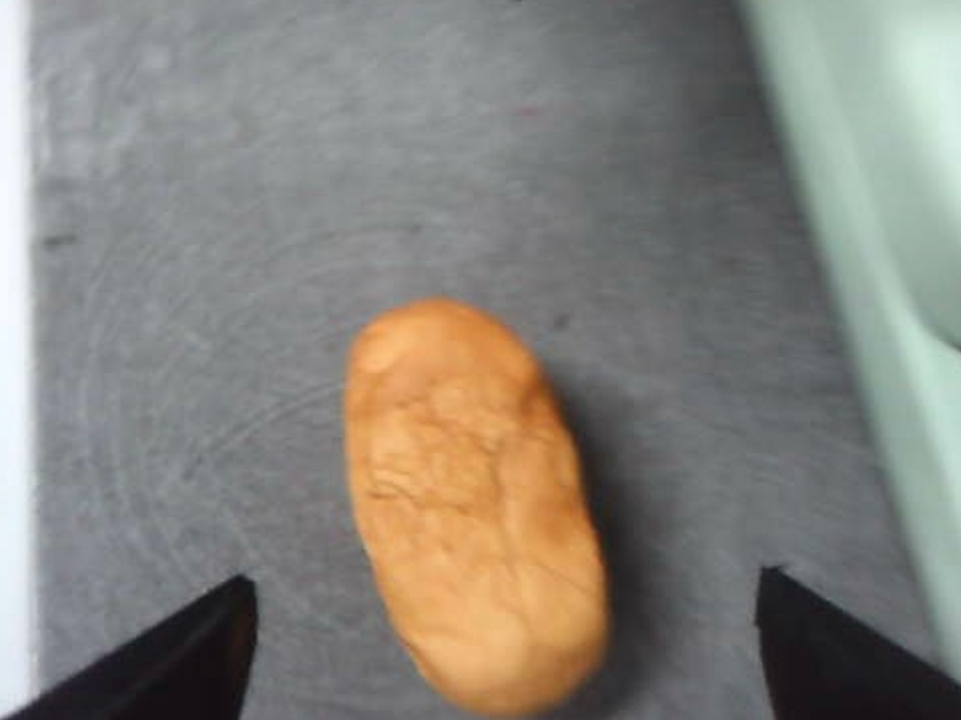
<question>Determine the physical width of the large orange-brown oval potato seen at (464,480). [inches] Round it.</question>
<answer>2in</answer>
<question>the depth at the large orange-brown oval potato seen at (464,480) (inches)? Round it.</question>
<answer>7in</answer>
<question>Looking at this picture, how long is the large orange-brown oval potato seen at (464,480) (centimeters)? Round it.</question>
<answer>9cm</answer>
